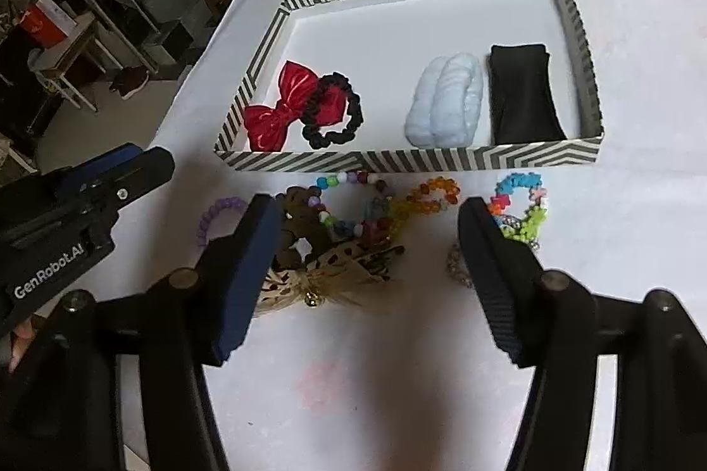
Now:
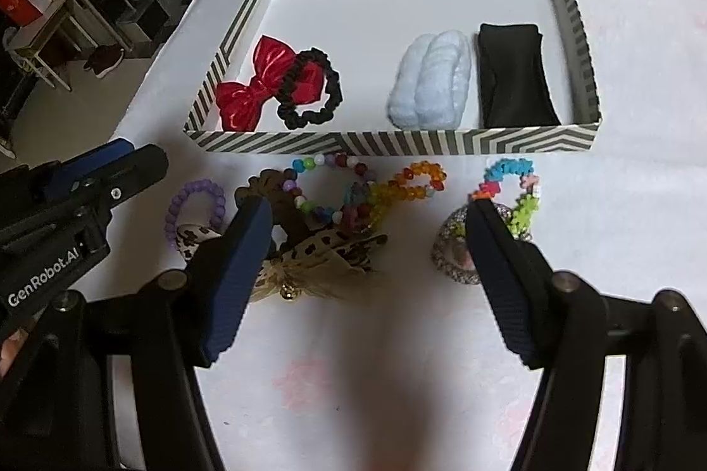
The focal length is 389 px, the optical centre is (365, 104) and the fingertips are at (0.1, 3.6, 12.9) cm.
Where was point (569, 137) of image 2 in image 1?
[574, 150]
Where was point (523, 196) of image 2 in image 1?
[532, 207]
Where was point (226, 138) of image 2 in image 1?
[254, 157]
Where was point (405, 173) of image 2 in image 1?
[421, 188]
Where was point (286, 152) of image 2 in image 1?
[310, 170]
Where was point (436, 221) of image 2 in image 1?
[450, 232]
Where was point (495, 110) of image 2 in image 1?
[505, 127]
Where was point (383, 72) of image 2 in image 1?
[401, 94]
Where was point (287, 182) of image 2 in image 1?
[311, 198]
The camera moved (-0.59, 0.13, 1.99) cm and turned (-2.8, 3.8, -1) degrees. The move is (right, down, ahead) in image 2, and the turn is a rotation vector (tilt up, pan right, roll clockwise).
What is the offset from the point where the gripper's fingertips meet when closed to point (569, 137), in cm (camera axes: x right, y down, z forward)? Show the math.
In image 1: (574, 150)
Lens distortion: too large to triangulate
Estimated depth ≈ 22.7 cm
Right of the camera ≈ 13.3 cm
Down from the camera ≈ 2.1 cm
From the fingertips = (right, down, depth) − fingertips = (13.3, 2.1, 22.7) − (0.1, 3.6, 12.9) = (13.2, -1.5, 9.8) cm
Between the fingers? no
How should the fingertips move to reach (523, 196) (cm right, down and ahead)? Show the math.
In image 1: (532, 207)
Lens distortion: too large to triangulate
Estimated depth ≈ 23.6 cm
Right of the camera ≈ 10.4 cm
Down from the camera ≈ 6.1 cm
From the fingertips = (right, down, depth) − fingertips = (10.4, 6.1, 23.6) − (0.1, 3.6, 12.9) = (10.3, 2.5, 10.7) cm
Between the fingers? no
